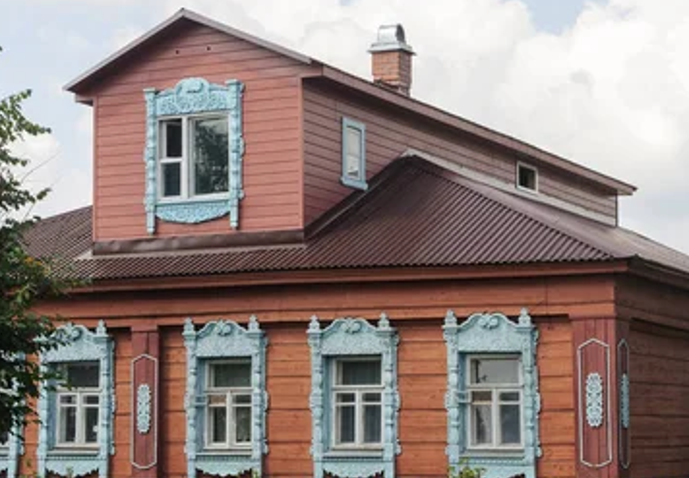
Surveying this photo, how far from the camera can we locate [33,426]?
81.6 ft

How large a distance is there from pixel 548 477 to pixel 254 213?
6.15m

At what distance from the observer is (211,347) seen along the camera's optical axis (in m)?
23.5

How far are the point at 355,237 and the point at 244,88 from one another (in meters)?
3.04

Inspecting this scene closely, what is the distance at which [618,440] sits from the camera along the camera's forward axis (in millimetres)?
21102

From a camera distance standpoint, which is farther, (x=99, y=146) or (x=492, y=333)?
(x=99, y=146)

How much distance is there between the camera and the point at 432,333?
2236 centimetres

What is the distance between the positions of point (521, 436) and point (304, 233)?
4623 mm

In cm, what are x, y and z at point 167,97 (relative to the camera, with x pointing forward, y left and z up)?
(2515, 276, 220)

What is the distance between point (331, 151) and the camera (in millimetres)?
25067

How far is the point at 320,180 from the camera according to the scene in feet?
80.9

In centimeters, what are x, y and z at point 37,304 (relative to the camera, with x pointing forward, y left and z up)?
(2453, 468, -100)

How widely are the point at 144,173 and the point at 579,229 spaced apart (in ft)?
22.4

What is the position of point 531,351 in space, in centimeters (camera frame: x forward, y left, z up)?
(2165, -249, -150)

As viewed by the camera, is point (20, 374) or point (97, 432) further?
point (97, 432)

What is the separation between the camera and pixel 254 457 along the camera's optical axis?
23177 mm

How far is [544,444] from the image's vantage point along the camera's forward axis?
2158cm

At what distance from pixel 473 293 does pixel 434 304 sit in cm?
57

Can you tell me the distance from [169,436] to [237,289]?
2466 millimetres

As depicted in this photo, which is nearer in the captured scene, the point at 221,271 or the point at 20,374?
the point at 20,374

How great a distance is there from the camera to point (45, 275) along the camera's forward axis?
779 inches
